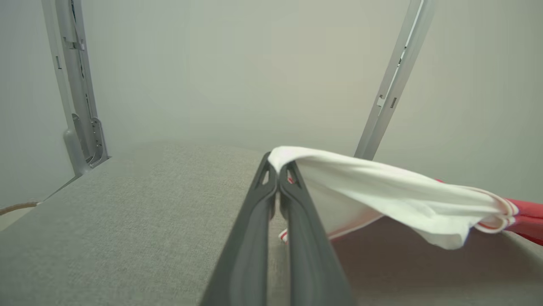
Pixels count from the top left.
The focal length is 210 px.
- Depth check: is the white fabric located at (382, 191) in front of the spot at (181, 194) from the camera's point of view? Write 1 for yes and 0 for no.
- 1
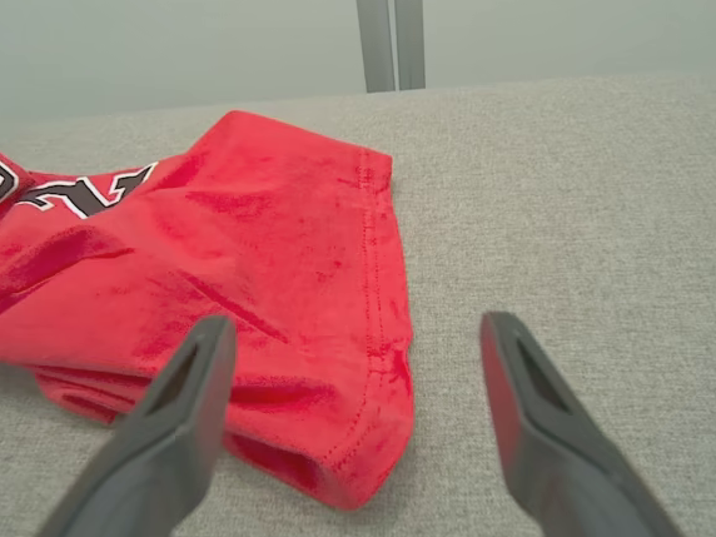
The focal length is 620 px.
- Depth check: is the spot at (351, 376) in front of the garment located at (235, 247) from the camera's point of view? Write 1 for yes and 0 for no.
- 1
